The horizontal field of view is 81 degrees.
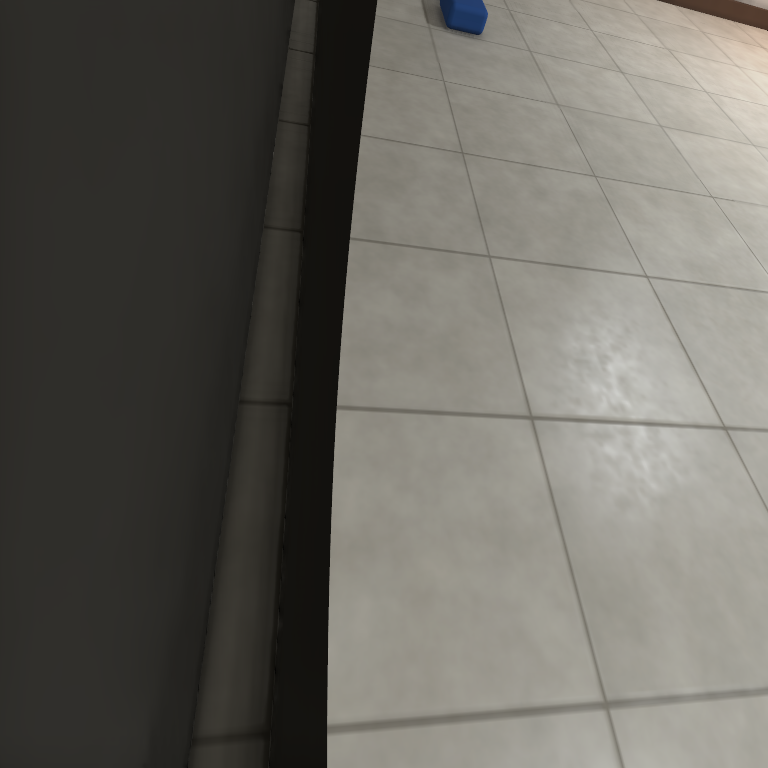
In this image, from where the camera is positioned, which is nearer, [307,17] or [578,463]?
[578,463]

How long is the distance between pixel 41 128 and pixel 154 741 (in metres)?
0.564

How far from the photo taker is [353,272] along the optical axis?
1301 millimetres

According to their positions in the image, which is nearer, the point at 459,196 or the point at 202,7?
the point at 202,7

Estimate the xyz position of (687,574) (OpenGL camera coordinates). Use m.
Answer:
(0.677, -0.425, -0.999)

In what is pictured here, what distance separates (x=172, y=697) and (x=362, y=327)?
0.865m

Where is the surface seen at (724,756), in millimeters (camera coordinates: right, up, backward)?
(622, -681, -819)

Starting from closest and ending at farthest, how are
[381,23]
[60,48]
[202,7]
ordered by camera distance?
[60,48]
[202,7]
[381,23]

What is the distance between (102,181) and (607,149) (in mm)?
2377

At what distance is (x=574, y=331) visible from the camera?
1356mm

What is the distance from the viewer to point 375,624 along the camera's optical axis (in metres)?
0.820

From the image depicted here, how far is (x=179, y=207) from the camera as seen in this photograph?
0.431m

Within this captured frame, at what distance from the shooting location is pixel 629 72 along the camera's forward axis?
2.701 m

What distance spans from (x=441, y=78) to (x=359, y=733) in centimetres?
247.3

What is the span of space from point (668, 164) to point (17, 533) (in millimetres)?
2680

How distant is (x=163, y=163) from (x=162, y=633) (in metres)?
0.461

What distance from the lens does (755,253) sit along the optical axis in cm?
183.2

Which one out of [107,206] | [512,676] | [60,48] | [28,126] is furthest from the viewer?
[512,676]

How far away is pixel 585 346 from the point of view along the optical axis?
1.330m

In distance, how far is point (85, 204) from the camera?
0.807ft

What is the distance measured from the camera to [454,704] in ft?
2.551

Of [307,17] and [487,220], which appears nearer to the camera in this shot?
[487,220]

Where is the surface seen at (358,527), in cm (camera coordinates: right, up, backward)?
(-5.2, -29.1, -90.8)
